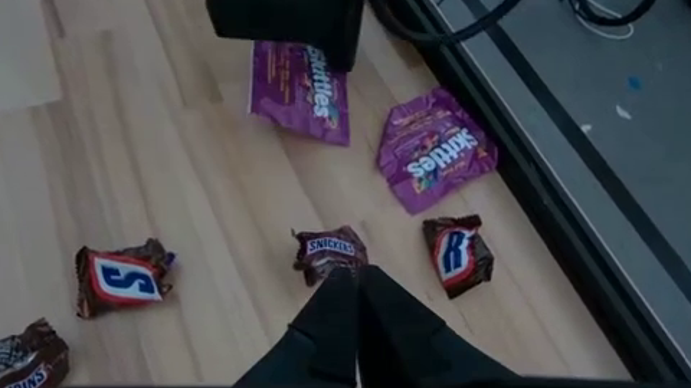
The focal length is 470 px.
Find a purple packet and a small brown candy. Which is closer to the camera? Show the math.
Purple packet: pixel (298, 94), depth ~ 31.7 cm
Small brown candy: pixel (118, 275), depth ~ 23.5 cm
Comparison: 23.5 < 31.7
Closer: small brown candy
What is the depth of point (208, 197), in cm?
28.0
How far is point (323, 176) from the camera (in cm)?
29.7
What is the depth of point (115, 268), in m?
0.234
